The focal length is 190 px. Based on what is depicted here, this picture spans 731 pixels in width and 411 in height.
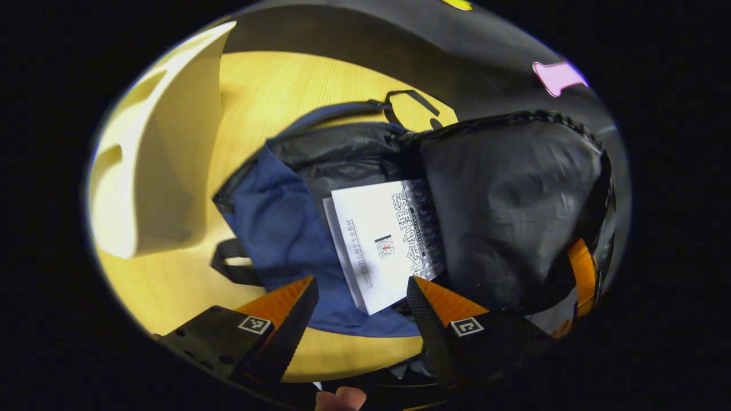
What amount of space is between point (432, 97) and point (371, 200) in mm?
482

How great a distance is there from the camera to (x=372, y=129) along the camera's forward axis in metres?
0.187

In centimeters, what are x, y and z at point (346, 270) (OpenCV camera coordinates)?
(-1.9, 7.4, 17.9)

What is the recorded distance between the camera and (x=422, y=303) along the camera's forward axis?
10.0 cm

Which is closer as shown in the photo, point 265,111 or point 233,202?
point 233,202

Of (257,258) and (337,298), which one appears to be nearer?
(257,258)

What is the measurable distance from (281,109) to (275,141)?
0.392ft

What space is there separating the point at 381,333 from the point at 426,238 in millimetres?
158

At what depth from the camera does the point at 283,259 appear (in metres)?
0.156

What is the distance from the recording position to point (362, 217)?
0.184 meters

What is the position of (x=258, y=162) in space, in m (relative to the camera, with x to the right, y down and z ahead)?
(-0.107, -0.051, 0.155)

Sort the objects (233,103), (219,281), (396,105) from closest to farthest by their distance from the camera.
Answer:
(219,281), (233,103), (396,105)

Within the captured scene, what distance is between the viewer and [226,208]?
145 mm

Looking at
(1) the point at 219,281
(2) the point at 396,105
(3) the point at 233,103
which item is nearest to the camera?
(1) the point at 219,281

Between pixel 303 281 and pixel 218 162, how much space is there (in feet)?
0.621

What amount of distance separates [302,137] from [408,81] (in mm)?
414

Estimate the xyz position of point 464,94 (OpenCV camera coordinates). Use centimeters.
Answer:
(29.2, -37.7, 37.0)

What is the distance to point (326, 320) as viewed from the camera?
0.165 metres

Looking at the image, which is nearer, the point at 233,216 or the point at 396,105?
the point at 233,216

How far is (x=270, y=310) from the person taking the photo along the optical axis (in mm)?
78

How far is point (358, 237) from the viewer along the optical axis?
178 millimetres

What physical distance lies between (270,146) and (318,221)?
101 mm

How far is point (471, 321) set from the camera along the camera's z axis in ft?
0.194
